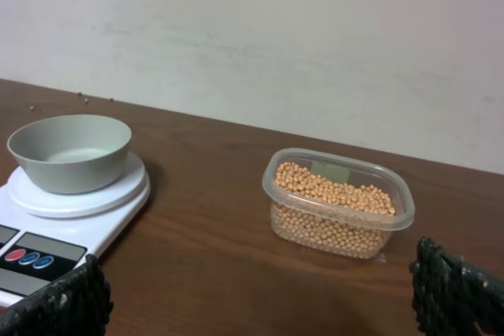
Identify whether the beans seen at column 337, row 195 is left or right of the gripper in the image.
right

Estimate depth: the scale seen at column 6, row 251. Answer in centimeters.
27.6

how much distance between gripper fingers and the bowl seen at column 69, row 149
Answer in centimeters.
37.1

Estimate how far the scale seen at column 6, row 251 sits to the left or right of the gripper tips. Answer in centimeters.
left by 22.2

